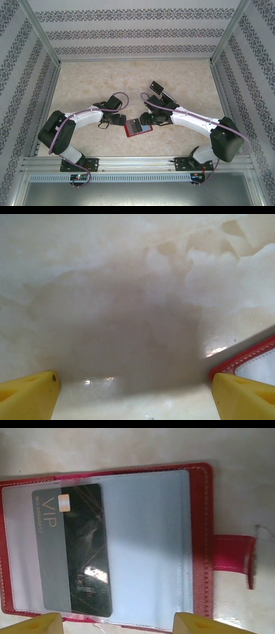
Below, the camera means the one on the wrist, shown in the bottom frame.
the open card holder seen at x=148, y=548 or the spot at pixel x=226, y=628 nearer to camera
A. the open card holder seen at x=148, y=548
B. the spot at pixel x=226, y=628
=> B. the spot at pixel x=226, y=628
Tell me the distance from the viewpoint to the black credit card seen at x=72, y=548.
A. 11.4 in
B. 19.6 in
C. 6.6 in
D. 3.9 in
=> C. 6.6 in
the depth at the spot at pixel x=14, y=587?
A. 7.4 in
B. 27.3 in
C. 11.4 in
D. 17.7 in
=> A. 7.4 in
